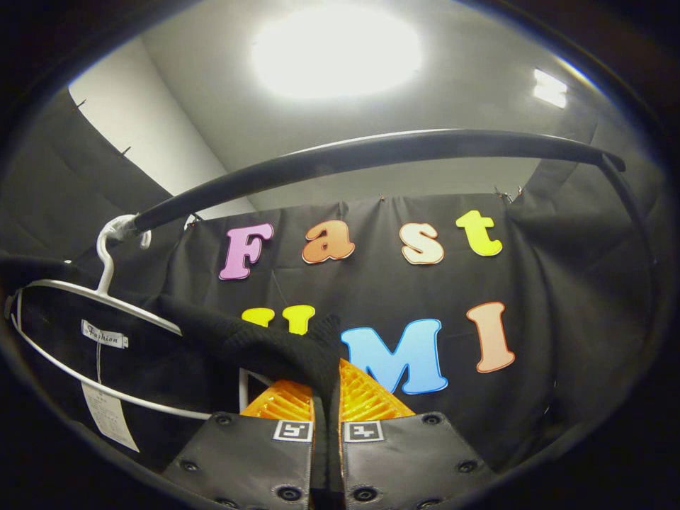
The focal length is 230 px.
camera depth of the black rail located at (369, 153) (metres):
0.101
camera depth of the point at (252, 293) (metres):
0.857
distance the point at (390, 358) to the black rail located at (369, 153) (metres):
0.707
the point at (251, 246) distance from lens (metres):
1.005
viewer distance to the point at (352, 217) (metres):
1.042
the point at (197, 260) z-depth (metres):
0.992
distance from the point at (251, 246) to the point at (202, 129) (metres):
2.040
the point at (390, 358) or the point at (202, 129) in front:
point at (390, 358)
